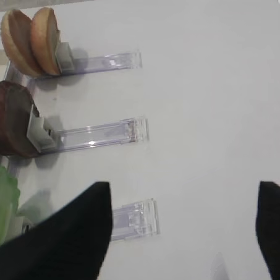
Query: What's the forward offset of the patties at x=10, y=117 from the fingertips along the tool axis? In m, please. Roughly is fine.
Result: To be level with the patties at x=10, y=117, the gripper must still advance 0.22 m.
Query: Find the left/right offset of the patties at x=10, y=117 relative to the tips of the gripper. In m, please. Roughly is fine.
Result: Lining my fingers up with the patties at x=10, y=117 takes a sideways move of 0.19 m to the left.
